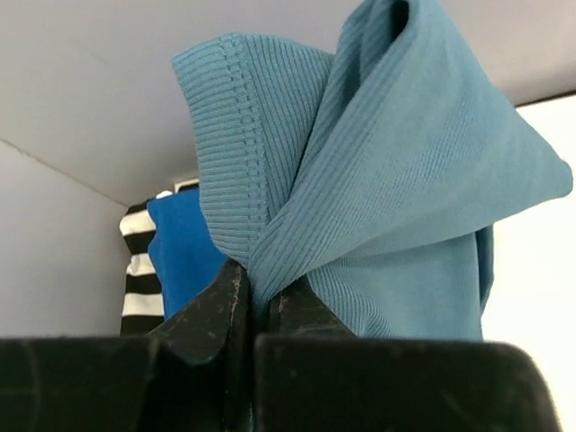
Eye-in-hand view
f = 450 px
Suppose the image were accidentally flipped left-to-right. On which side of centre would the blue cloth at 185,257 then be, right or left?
Right.
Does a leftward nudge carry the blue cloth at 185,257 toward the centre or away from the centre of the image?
Away from the centre.
